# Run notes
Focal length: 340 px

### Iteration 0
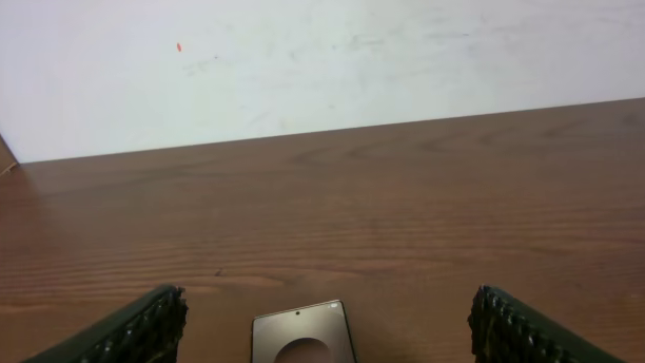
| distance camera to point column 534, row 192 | 0.40 m. |
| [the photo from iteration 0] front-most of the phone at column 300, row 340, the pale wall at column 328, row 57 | The phone. |
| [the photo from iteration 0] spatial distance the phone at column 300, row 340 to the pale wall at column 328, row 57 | 0.43 m. |

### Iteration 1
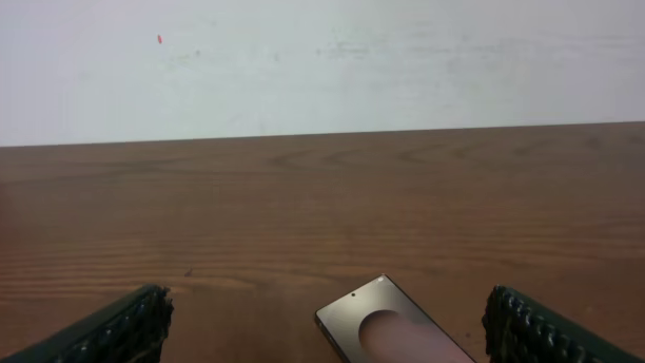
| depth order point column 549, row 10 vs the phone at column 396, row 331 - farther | Point column 549, row 10. |
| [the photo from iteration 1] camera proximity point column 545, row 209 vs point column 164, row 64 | Point column 545, row 209. |
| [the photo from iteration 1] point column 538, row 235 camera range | 0.37 m. |
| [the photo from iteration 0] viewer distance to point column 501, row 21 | 0.53 m. |
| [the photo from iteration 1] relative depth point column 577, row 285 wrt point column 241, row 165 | -0.21 m. |
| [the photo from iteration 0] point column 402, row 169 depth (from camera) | 0.47 m. |
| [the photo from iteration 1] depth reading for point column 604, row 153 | 0.53 m. |
